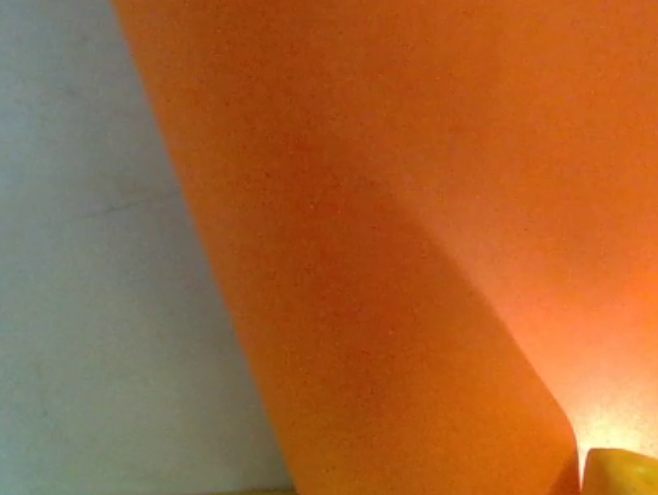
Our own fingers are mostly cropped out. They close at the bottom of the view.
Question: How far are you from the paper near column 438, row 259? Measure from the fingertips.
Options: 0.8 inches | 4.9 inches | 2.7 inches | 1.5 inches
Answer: 1.5 inches

